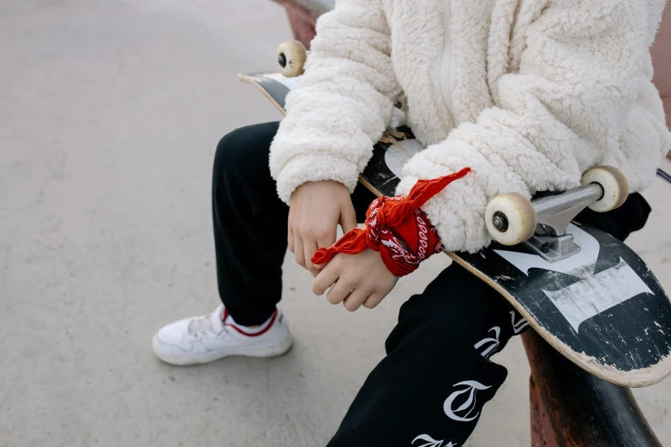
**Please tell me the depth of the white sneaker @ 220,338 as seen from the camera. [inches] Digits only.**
58.9

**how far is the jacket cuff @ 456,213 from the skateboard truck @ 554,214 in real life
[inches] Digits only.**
4.7

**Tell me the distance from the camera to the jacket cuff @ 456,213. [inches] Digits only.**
38.0

